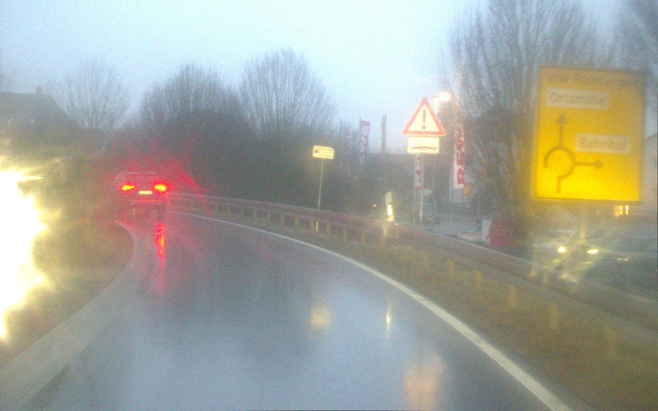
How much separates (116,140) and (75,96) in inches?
46.1

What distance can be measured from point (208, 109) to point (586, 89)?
4480cm

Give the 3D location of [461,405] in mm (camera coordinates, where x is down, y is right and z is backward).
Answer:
(3843, 2547, -22219)

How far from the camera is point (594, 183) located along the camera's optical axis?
15.1m

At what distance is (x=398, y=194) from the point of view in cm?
2161

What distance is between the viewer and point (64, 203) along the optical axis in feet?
49.9

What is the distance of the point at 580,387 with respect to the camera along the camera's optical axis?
907 centimetres

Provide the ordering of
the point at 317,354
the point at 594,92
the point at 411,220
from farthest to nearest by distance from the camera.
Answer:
1. the point at 317,354
2. the point at 411,220
3. the point at 594,92

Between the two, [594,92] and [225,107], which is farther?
[225,107]

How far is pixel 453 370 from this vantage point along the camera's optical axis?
73.2ft

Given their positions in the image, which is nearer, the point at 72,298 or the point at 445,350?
the point at 72,298

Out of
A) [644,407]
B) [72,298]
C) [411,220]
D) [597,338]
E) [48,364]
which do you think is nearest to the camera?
[644,407]

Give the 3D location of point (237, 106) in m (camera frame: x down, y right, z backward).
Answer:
(-3.95, -3.76, -49.41)

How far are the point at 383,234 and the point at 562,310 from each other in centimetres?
1050

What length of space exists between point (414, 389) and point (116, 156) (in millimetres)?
7329

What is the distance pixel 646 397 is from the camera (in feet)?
28.7

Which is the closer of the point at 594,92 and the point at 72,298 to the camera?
the point at 72,298

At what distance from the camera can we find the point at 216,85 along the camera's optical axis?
197ft

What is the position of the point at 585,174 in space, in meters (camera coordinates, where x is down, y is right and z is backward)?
(-0.34, 3.32, -15.05)

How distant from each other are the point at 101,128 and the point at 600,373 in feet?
50.0

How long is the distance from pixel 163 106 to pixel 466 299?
4515 centimetres

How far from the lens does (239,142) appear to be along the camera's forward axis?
49275mm

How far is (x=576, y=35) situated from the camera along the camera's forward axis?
2521cm
